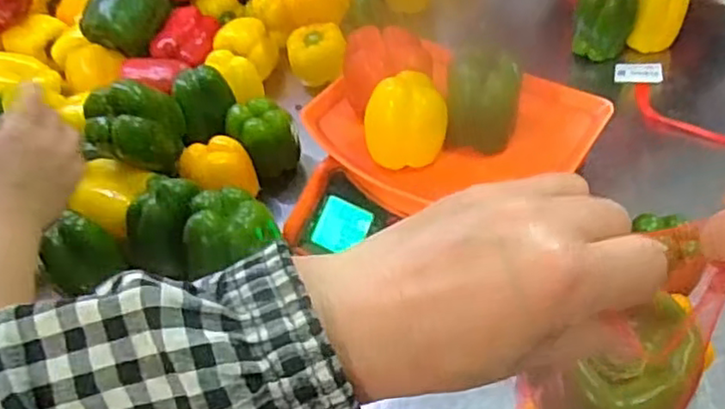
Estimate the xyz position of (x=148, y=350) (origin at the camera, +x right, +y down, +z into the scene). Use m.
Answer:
(-0.064, 0.045, 0.207)

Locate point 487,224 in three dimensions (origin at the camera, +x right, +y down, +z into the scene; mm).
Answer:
(45, 7, 231)

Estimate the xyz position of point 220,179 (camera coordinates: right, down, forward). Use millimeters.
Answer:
(-155, -26, 766)

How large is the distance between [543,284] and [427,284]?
0.128ft

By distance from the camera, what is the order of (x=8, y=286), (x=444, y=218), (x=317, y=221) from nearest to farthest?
(x=444, y=218), (x=8, y=286), (x=317, y=221)

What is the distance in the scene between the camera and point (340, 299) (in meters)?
0.226

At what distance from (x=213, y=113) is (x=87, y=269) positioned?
0.239 metres

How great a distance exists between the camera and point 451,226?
0.236 meters

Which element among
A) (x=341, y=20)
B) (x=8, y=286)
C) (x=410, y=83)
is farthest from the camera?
(x=341, y=20)

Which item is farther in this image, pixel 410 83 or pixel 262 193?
pixel 262 193

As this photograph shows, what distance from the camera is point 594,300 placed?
0.723 ft

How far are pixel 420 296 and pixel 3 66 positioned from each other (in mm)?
936

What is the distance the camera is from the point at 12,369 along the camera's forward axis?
0.688 ft

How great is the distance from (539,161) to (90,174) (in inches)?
18.77

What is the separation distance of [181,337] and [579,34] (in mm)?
877

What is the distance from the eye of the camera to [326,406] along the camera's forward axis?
0.215 metres

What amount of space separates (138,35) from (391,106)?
0.479m

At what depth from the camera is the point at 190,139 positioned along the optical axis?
32.23 inches

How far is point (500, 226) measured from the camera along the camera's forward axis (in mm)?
229

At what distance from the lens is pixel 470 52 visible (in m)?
0.642

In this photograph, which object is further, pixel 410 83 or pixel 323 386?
pixel 410 83

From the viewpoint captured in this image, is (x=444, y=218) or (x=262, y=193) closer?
(x=444, y=218)

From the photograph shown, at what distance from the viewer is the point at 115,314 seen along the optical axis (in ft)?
0.683
